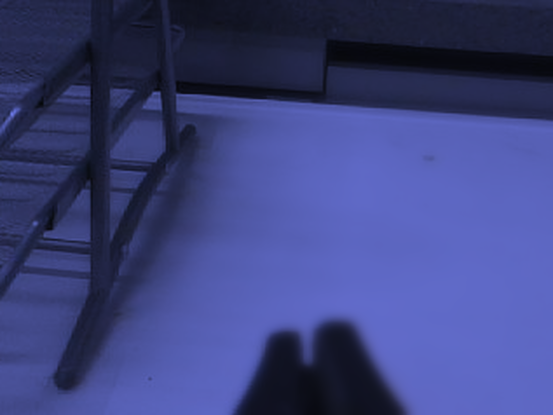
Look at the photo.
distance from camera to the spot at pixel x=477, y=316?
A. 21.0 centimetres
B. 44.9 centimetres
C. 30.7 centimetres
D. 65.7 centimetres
B
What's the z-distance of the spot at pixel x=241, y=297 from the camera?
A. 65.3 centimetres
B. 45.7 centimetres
B
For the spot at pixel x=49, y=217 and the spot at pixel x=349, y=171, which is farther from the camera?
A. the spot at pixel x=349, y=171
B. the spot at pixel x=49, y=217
A
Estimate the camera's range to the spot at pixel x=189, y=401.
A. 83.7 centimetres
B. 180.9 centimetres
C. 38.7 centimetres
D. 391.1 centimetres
C
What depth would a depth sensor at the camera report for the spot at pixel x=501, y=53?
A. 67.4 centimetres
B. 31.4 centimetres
A
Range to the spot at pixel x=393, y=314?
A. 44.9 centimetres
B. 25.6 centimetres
A
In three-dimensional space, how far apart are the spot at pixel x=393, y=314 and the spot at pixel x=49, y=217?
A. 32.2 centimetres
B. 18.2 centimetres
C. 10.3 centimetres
B
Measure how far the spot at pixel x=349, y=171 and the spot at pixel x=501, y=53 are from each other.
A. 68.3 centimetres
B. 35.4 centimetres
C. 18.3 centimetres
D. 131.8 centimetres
C
